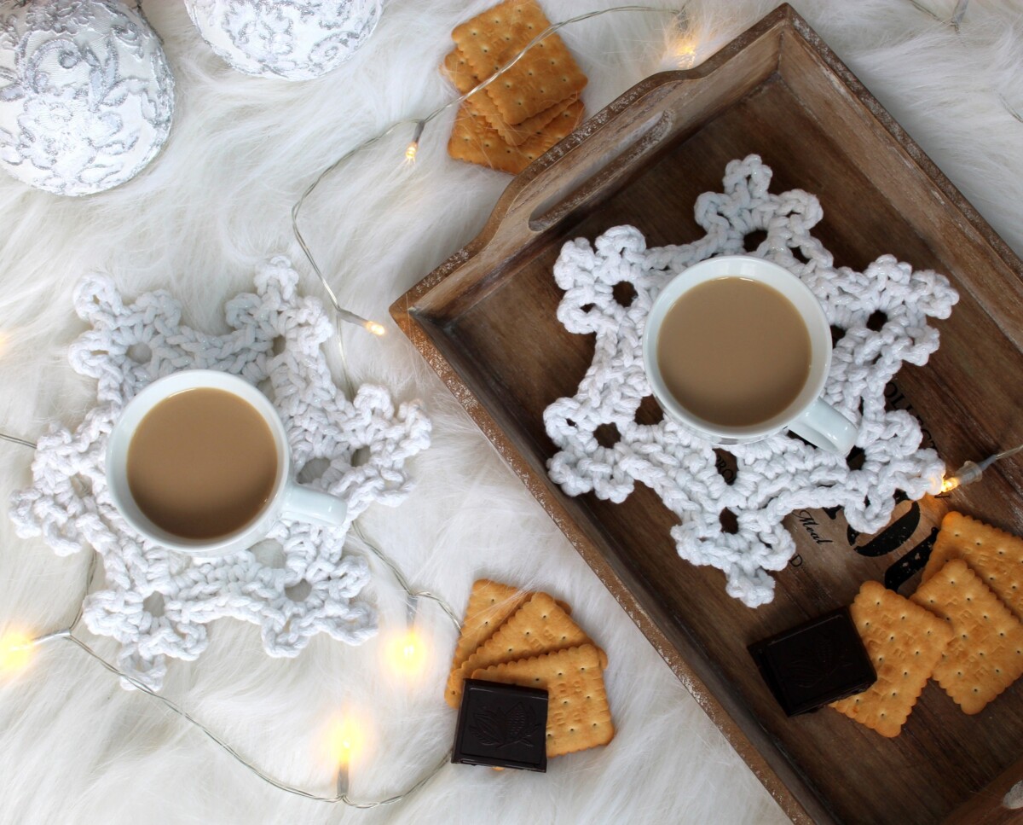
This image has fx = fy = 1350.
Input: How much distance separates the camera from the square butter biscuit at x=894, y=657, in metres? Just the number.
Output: 0.617
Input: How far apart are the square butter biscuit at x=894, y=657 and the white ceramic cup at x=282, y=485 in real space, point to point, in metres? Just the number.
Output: 0.287
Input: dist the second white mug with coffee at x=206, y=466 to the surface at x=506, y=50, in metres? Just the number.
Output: 0.256
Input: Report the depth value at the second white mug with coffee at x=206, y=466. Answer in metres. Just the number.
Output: 0.604
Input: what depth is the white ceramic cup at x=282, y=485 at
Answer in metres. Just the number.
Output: 0.593
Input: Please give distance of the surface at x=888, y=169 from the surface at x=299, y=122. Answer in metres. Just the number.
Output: 0.287
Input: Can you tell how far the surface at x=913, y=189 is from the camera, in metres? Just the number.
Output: 0.612
